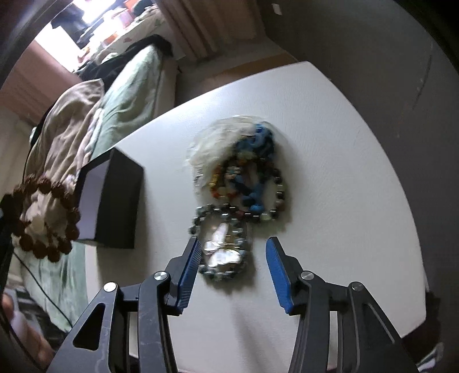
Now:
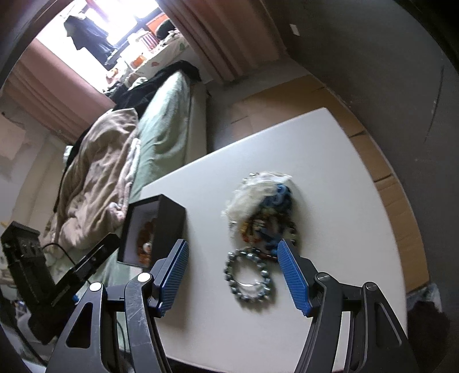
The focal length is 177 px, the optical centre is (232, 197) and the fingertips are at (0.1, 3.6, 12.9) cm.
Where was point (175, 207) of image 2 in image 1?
[130, 165]
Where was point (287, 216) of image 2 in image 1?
[270, 161]
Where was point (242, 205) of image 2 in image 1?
[211, 148]
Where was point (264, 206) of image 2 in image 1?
[239, 150]
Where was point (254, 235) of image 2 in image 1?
[228, 189]
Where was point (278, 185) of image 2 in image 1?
[257, 125]
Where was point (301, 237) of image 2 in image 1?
[289, 189]
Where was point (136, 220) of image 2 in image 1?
[89, 187]
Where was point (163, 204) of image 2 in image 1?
[115, 160]
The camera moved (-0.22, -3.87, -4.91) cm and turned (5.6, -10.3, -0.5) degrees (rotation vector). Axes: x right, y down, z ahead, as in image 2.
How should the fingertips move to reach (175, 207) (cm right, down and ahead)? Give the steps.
Match in image 1: (130, 165)
Lens distortion: too large to triangulate
Depth ≈ 27.6 cm
Right of the camera ≈ -9.2 cm
Down from the camera ≈ 1.6 cm
From the fingertips = (right, down, depth) - fingertips = (-9.2, 1.6, 27.6) - (0.1, 3.6, 12.9) = (-9.3, -2.0, 14.7) cm
Is that point where the fingertips would close? no
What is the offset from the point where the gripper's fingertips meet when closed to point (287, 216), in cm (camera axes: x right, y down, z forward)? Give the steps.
Match in image 1: (270, 161)
Lens distortion: small
Without the rotation = (270, 161) rotated by (-5.6, 10.3, 0.5) degrees = (304, 178)
Disparity in y = 178 - 216 = -38 px
Pixels from centre = 178 - 197 = -19 px
Depth = (focal length · move down - pixels from centre · move ahead) / disparity = (177 · (-3.87) - (-19) · (-4.91)) / (-38) = (-684.99 - 93.29) / (-38) = -778.28 / (-38) = 20.5 cm
Right of the camera ≈ 6.6 cm
Down from the camera ≈ 2.3 cm
From the fingertips = (right, down, depth) - fingertips = (6.6, 2.3, 20.5) - (0.1, 3.6, 12.9) = (6.5, -1.3, 7.6) cm
Is that point where the fingertips would close? no
